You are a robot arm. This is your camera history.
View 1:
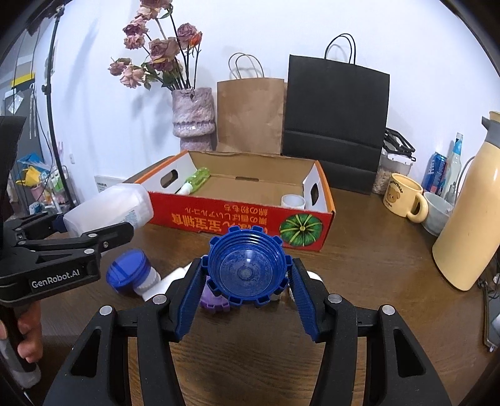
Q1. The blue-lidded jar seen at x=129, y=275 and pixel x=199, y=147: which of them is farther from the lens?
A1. pixel x=199, y=147

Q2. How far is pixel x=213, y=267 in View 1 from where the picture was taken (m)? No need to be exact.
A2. 0.11

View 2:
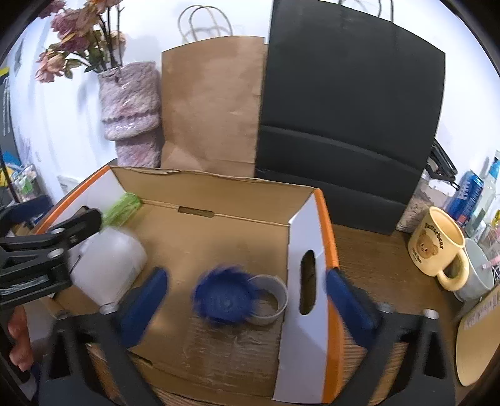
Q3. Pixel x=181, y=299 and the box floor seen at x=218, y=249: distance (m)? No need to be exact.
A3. 0.08

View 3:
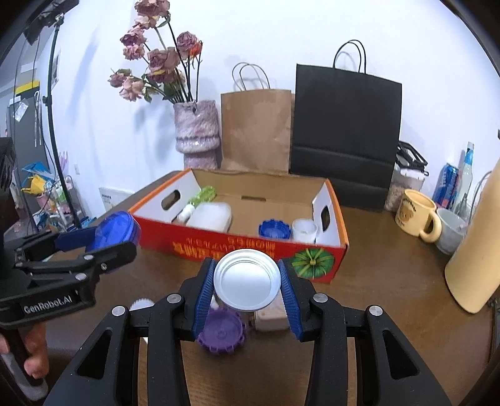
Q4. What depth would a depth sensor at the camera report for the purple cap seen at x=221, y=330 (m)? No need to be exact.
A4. 0.17

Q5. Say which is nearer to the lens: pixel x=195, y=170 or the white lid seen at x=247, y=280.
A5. white lid seen at x=247, y=280

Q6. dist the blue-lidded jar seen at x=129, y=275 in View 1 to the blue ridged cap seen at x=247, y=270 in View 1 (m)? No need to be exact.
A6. 0.16

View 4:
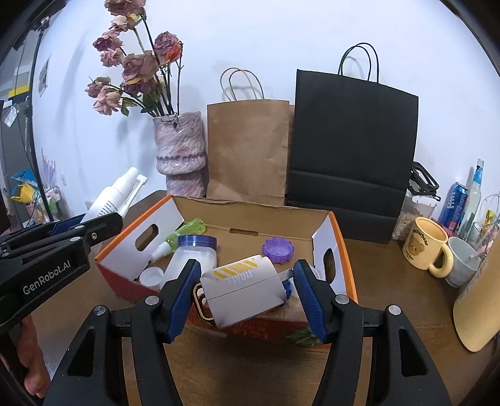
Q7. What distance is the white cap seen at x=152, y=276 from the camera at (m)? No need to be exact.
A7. 0.25

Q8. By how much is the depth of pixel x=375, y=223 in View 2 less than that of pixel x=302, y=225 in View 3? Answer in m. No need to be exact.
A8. 0.06

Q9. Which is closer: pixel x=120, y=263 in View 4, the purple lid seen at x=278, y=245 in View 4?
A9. pixel x=120, y=263 in View 4

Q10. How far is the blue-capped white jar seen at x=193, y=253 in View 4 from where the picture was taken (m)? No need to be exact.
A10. 0.26

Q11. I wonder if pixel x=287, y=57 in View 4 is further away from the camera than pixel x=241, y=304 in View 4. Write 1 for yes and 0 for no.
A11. 1

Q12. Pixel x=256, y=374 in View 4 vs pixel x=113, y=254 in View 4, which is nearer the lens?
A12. pixel x=256, y=374 in View 4

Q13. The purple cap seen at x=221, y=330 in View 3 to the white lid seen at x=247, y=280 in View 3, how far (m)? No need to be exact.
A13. 0.11

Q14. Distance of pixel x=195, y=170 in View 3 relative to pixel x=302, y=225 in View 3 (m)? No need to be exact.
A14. 0.28

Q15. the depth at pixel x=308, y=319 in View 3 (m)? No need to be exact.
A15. 0.06

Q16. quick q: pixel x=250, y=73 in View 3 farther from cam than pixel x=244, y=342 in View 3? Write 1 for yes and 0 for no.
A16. 1

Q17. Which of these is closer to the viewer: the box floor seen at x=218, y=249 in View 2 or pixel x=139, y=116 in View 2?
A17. box floor seen at x=218, y=249 in View 2

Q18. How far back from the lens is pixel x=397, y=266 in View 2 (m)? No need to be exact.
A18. 0.21

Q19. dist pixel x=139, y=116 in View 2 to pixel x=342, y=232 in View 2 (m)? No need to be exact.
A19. 0.40

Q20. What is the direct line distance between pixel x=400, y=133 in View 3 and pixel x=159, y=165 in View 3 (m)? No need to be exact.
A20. 0.85

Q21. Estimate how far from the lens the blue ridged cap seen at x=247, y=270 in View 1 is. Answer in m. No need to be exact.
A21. 0.11

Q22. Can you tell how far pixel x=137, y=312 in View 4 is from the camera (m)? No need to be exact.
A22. 0.06

